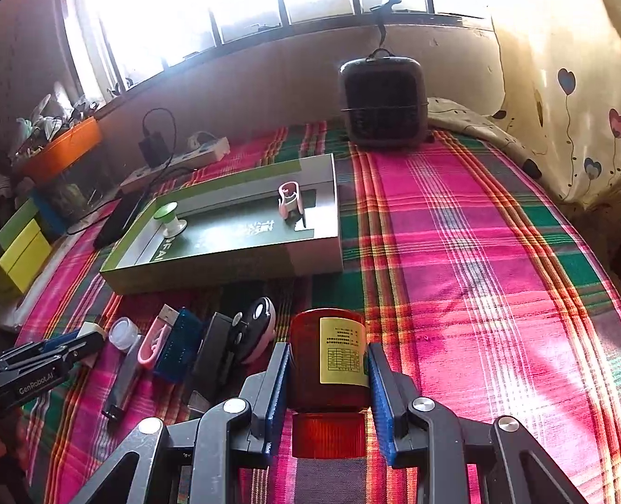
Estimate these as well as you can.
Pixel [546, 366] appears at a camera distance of 12.0 cm.
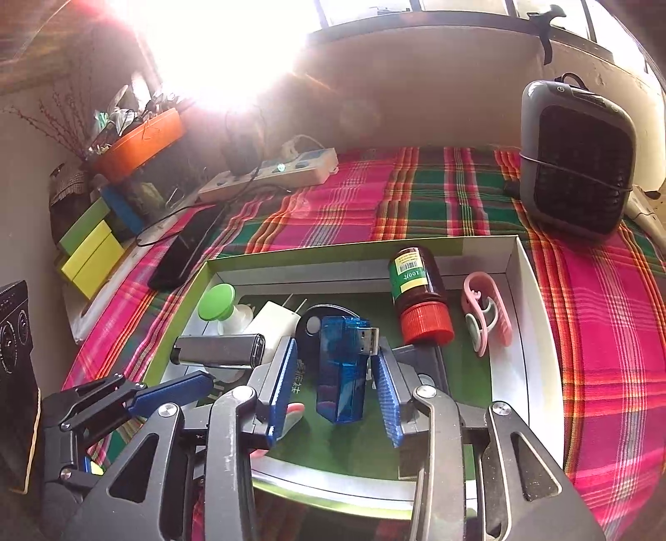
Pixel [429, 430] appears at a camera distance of 6.2 cm.
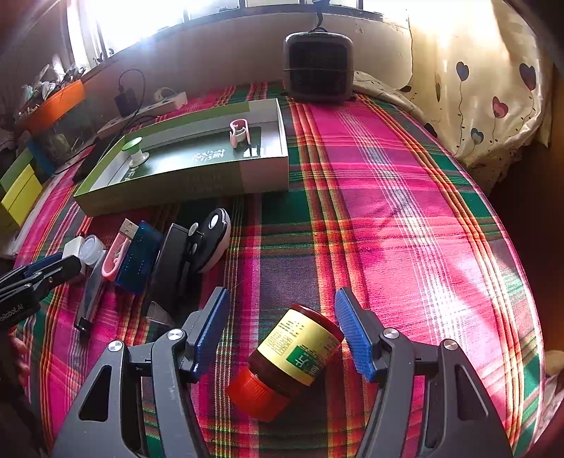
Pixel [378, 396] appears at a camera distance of 4.9 cm.
